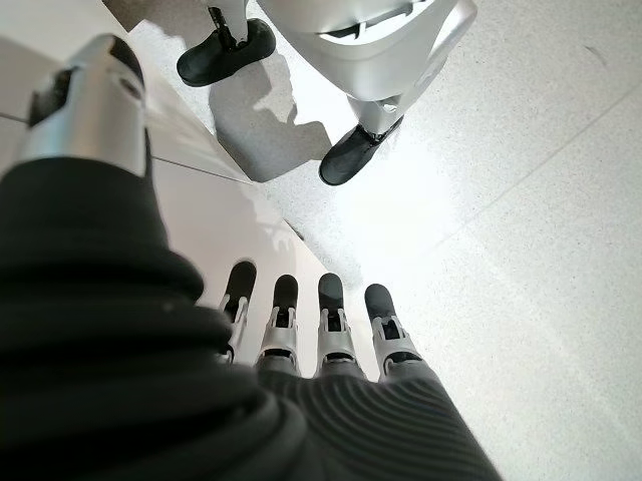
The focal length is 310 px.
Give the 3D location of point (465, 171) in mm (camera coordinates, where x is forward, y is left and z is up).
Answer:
(549, -284, 85)

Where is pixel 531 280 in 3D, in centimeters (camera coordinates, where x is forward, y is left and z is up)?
(56.0, -39.9, -10.2)

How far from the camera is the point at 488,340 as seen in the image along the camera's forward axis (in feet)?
1.84

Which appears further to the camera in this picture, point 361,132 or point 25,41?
point 361,132

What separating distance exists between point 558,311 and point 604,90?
0.38m

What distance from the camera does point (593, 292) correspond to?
21.99 inches

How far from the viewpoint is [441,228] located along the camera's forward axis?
1.827 feet

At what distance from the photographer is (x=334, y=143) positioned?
0.56 meters

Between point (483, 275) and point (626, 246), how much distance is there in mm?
242

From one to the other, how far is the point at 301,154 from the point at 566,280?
0.51 meters

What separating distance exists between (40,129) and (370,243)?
53.4 cm

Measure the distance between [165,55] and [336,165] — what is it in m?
0.35

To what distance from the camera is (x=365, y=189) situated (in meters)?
0.56

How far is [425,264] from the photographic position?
22.08 inches

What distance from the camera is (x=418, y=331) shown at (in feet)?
1.85

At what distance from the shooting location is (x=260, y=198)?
0.44 meters

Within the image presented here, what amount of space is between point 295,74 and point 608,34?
51.4 cm

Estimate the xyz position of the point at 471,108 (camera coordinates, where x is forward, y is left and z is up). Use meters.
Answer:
(0.541, -0.288, 0.190)

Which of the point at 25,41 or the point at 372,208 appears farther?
the point at 372,208

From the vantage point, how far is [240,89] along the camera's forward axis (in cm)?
56.0

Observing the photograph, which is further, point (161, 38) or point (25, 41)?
point (161, 38)
